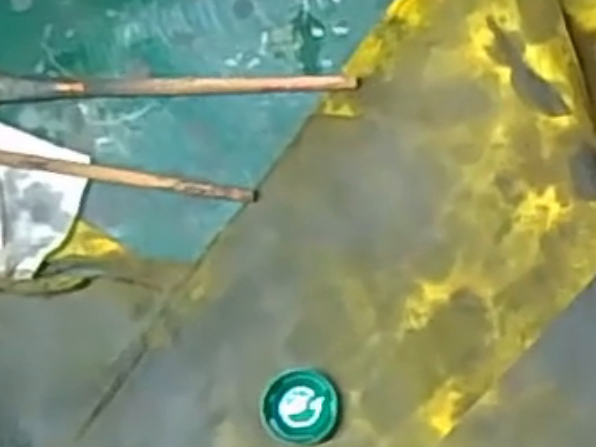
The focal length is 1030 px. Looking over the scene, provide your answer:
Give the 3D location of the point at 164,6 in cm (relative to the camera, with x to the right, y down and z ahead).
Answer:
(-6.2, -10.2, 50.4)

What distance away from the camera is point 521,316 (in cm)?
44.9

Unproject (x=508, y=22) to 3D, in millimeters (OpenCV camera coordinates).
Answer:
(99, -94, 483)

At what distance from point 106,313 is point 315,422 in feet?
0.345

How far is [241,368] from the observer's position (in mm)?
453

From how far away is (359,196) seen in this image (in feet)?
1.543

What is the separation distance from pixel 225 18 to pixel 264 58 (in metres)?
0.027

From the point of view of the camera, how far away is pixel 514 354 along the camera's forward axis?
1.467ft

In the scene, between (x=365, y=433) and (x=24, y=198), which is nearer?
(x=365, y=433)

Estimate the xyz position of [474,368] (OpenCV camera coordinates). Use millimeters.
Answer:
(78, 64, 448)

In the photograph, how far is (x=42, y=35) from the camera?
50.6 centimetres

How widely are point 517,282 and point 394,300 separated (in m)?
0.056

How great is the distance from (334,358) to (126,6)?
0.638ft

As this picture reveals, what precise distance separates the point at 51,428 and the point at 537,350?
0.696 ft

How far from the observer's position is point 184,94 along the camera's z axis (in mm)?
491

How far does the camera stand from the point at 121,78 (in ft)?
1.611

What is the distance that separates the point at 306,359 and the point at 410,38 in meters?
0.157

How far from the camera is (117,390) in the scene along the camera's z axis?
1.492ft

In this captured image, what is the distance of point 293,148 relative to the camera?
18.83 inches
